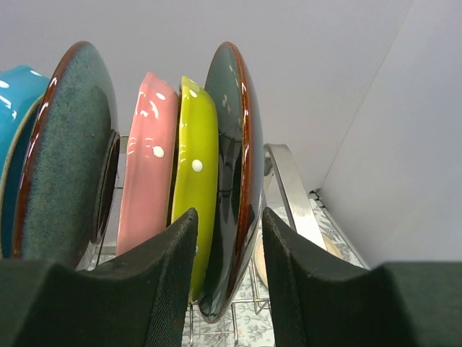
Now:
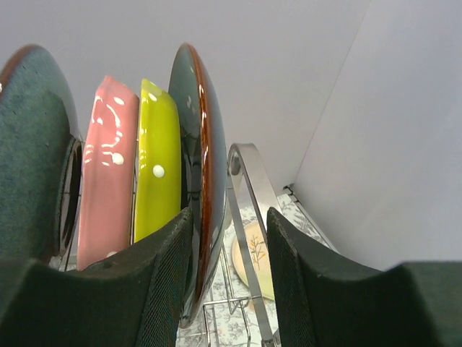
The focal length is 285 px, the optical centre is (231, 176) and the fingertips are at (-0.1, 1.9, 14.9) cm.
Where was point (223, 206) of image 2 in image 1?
[259, 204]
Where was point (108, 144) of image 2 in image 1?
[150, 138]
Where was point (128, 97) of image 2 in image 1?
[169, 94]
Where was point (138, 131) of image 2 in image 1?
[179, 126]
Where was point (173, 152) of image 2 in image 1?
[211, 148]
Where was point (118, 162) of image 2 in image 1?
[158, 155]
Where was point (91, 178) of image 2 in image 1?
[133, 169]
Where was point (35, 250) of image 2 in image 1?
[77, 235]
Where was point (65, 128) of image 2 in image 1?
[107, 122]
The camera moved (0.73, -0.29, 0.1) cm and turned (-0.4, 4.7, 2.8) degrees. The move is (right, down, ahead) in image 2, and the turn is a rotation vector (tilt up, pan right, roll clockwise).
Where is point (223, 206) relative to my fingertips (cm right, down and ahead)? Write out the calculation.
Same point in image 1: (259, 204)
Lens distortion: small
Corrected for the turn = (259, 204) rotated by (0.4, -4.7, -2.8) degrees = (237, 201)
Parallax in x = 237 - 223 = 14 px
Pixels from centre = 237 - 231 = 6 px
Depth = (focal length * move right - pixels from centre * move ahead) / parallax = (285 * 0.73 - 6 * 0.1) / 14 = (208.05 - 0.6) / 14 = 207.45 / 14 = 14.8 cm
Right of the camera = (x - centre x) * depth / focal length = (223 - 231) * 14.8 / 285 = -0.4 cm
Down from the camera = (y - centre y) * depth / focal length = (206 - 176) * 14.8 / 285 = 1.6 cm
From the fingertips = (right, down, depth) - fingertips = (-0.4, 1.6, 14.8) - (-0.1, 1.9, 14.9) = (-0.3, -0.3, -0.1) cm
Would the fingertips close on that exact spot? yes
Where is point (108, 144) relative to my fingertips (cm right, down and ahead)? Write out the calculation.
Same point in image 1: (150, 138)
Lens distortion: small
Corrected for the turn = (150, 138) rotated by (0.4, -4.7, -2.8) degrees = (122, 140)
Parallax in x = 122 - 108 = 14 px
Pixels from centre = 122 - 231 = -109 px
Depth = (focal length * move right - pixels from centre * move ahead) / parallax = (285 * 0.73 - (-109) * 0.1) / 14 = (208.05 - (-10.9)) / 14 = 218.95 / 14 = 15.6 cm
Right of the camera = (x - centre x) * depth / focal length = (108 - 231) * 15.6 / 285 = -6.7 cm
Down from the camera = (y - centre y) * depth / focal length = (144 - 176) * 15.6 / 285 = -1.8 cm
From the fingertips = (right, down, depth) - fingertips = (-6.7, -1.8, 15.6) - (-0.1, 1.9, 14.9) = (-6.6, -3.7, 0.7) cm
Would the fingertips close on that exact spot? no
